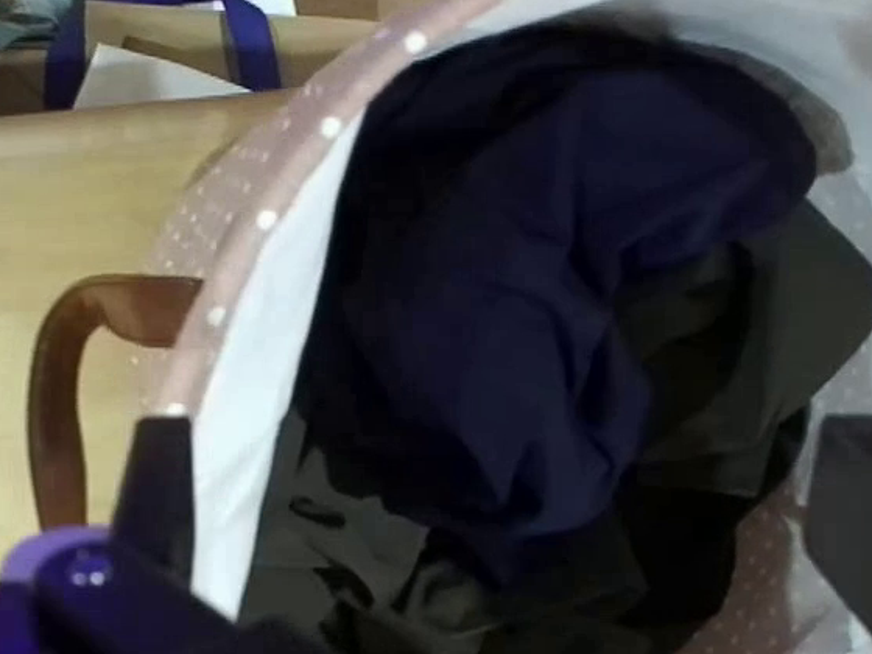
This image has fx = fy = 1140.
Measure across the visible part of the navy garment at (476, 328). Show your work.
Physical span ~ 21.3 cm
Edges: (375, 491), (653, 44)
Span in pixels = sqrt((653 - 375)**2 + (491 - 44)**2) = 526 px
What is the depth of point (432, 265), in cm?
42.7
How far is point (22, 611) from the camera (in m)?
0.115
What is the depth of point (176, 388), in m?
0.273
